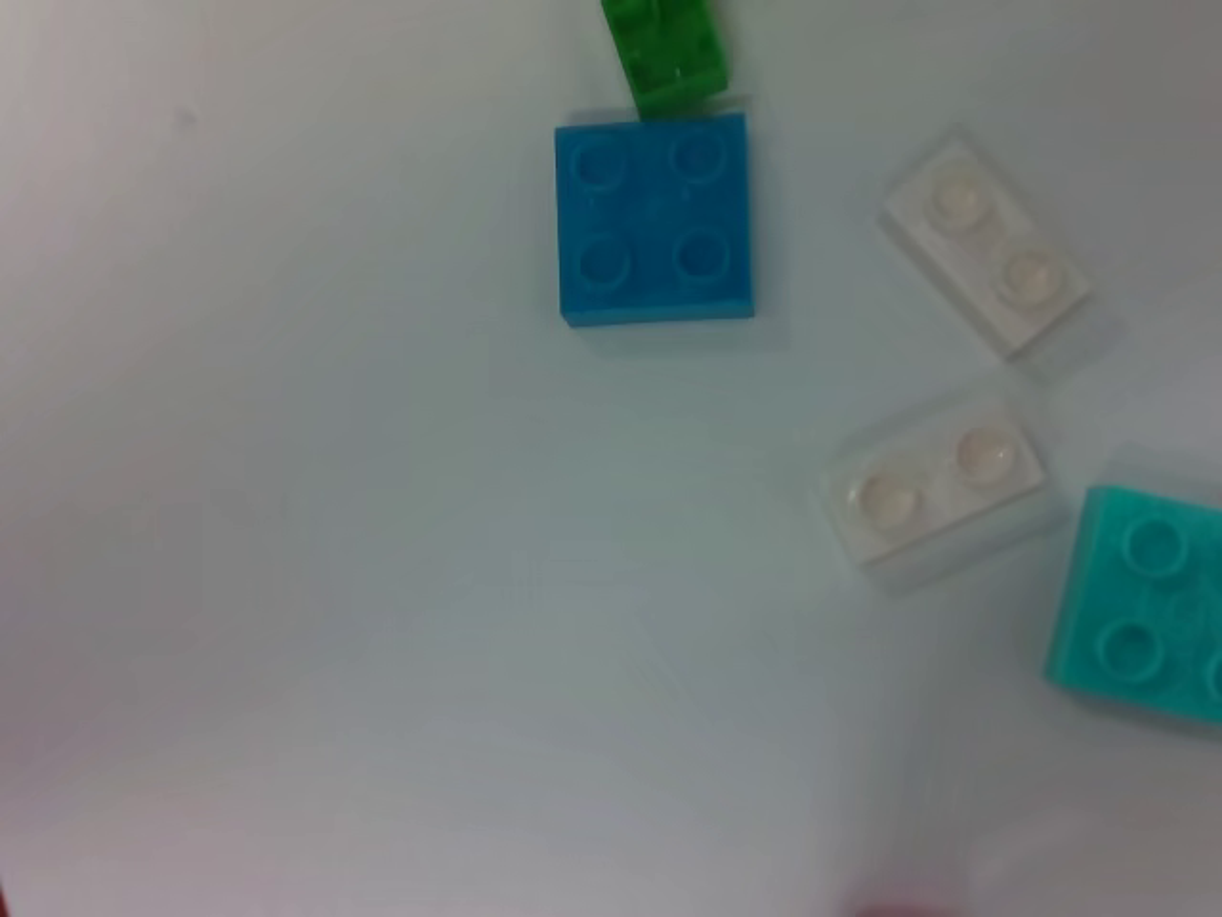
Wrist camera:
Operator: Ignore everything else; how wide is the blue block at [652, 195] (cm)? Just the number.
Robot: 3.0
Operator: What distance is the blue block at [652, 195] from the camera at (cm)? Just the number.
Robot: 18.4
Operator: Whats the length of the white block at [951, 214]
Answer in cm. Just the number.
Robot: 3.2
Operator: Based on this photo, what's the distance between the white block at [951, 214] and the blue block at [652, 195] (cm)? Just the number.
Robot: 4.7
